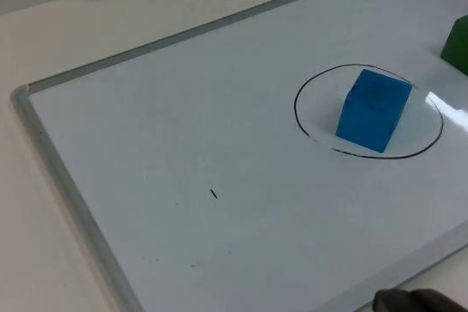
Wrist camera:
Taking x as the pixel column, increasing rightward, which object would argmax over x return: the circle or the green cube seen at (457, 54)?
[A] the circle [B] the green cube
B

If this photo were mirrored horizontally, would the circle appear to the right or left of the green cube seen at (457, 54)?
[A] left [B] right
B

